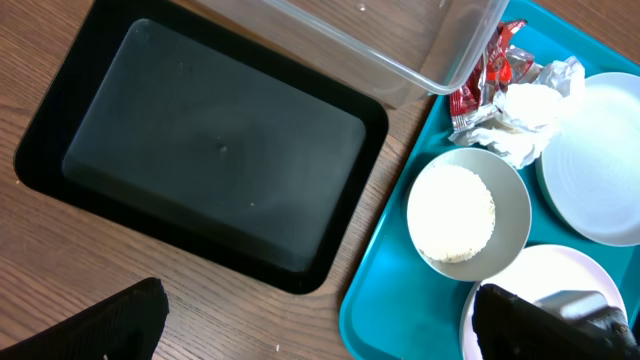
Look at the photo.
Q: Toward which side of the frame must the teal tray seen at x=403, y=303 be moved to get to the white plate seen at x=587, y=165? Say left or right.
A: right
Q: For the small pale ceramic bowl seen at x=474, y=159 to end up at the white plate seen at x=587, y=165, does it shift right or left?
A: right
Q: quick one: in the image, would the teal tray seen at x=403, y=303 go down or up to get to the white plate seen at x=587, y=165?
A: up
